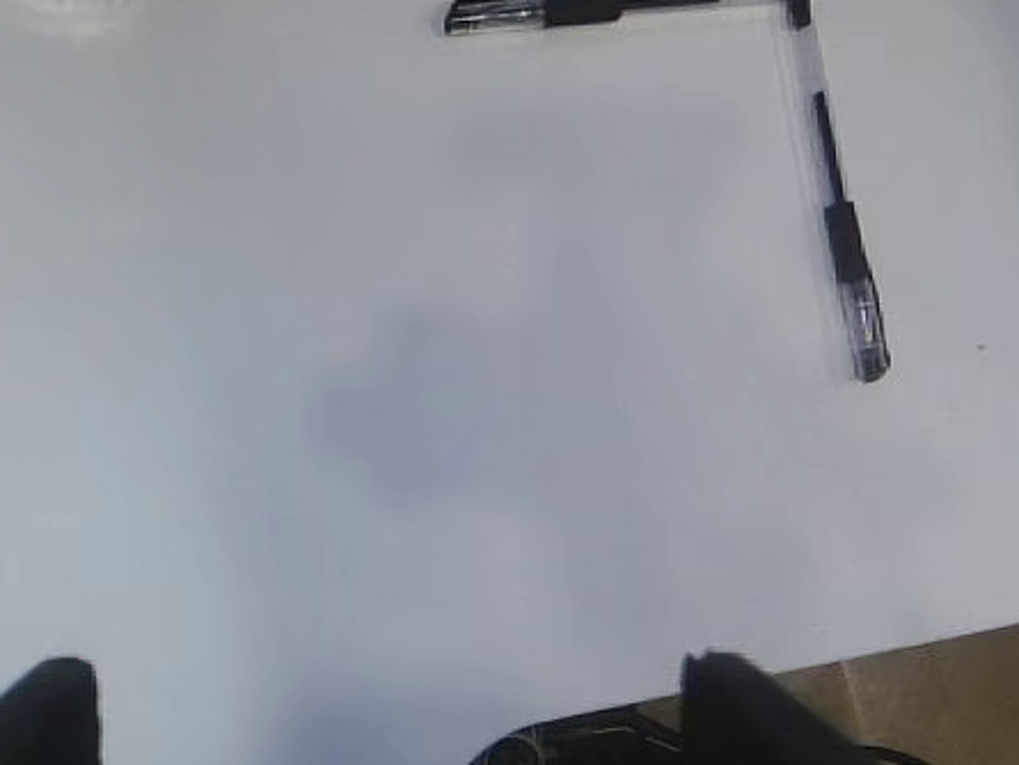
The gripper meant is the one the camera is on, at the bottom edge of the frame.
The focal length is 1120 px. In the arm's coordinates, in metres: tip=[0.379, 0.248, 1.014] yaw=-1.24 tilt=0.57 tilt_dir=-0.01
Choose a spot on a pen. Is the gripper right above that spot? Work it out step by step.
Pen: pixel (525, 8)
Going straight down, the gripper lands at: (216, 666)
Offset right in the picture ≈ 0.104 m
Offset up in the picture ≈ 0.234 m
Picture right, in the arm's axes = (cos(yaw), sin(yaw)) = (cos(-1.24), sin(-1.24)) = (0.325, -0.946)
Picture up, in the arm's axes = (-sin(yaw), cos(yaw)) = (0.946, 0.325)
Move = offset right · picture right + offset up · picture up = 0.104 · (0.325, -0.946) + 0.234 · (0.946, 0.325) = (0.255, -0.022) m
Goal = tip + move = (0.379, 0.248) + (0.255, -0.022) = (0.634, 0.226) m
Distance to move = √(0.255² + (-0.022)²) = 0.256 m
Lined up (within 0.02 m)? 0.256 ≥ 0.02, so no
